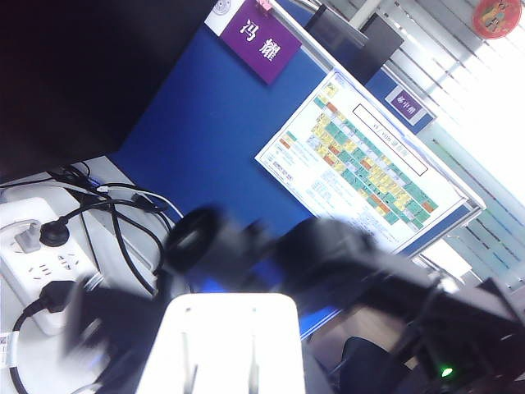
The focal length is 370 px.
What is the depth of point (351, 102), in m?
0.602
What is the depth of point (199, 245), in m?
0.268
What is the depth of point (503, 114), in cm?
162.3
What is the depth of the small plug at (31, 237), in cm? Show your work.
Actual size ≈ 2.9 cm
Edge pixels: (20, 246), (39, 233)
Size in the image = sqrt((39 - 20)^2 + (246 - 233)^2) = 23 px
Depth = focal length * actual size / size in the image = 370 * 2.9 / 23 = 46.7 cm
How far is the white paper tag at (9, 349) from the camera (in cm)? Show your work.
Actual size ≈ 3.5 cm
Edge pixels: (9, 332), (9, 367)
Size in the image = 367 - 332 = 35 px
Depth = focal length * actual size / size in the image = 370 * 3.5 / 35 = 37.0 cm
